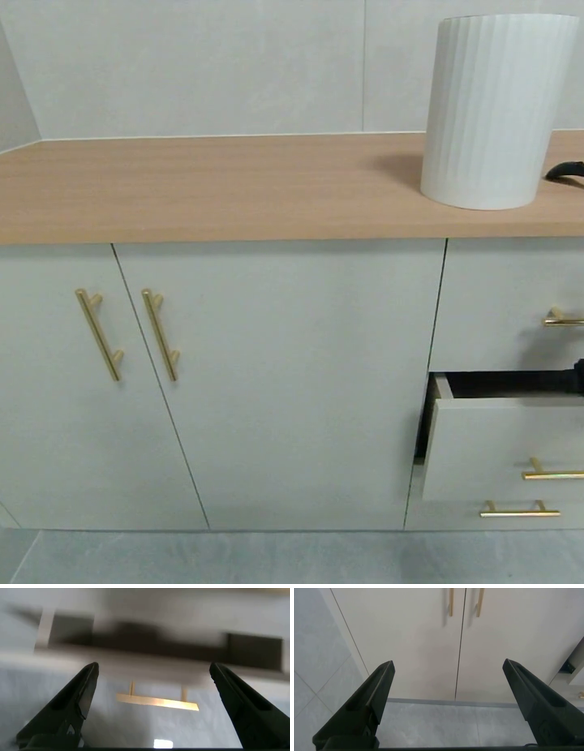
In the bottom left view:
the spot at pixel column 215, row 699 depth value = 64.8 cm
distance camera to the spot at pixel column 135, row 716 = 66.1 cm
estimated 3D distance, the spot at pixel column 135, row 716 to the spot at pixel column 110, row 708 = 11.6 cm
